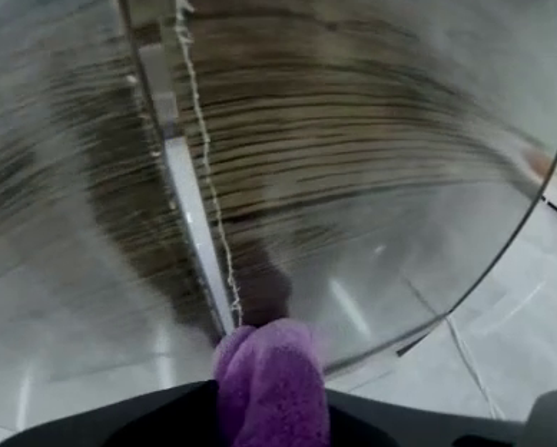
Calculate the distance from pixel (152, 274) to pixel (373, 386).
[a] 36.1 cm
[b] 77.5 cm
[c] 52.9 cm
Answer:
c
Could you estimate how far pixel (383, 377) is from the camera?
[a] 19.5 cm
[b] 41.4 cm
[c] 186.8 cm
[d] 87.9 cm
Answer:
b
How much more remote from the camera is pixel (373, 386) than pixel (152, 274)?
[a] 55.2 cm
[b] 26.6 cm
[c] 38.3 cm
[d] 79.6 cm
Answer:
b
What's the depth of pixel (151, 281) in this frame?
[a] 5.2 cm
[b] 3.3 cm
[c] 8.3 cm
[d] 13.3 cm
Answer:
d
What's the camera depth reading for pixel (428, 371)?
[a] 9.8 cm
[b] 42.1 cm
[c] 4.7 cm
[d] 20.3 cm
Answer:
b
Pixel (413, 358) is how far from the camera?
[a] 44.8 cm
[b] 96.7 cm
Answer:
a
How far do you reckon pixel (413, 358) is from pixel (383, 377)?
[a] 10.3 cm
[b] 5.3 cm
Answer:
a
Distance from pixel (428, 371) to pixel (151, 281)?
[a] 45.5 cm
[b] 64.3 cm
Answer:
b
